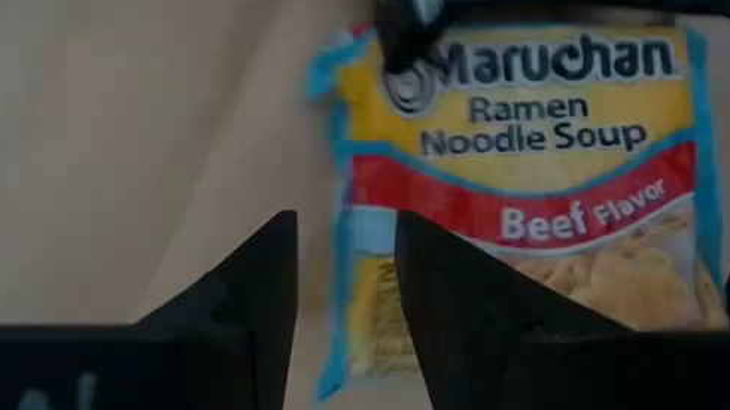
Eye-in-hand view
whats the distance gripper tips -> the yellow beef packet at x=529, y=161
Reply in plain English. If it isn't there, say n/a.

From the end effector fingertips to the yellow beef packet at x=529, y=161 it is 0.076 m.

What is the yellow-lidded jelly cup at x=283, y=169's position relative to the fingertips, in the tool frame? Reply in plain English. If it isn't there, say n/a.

n/a

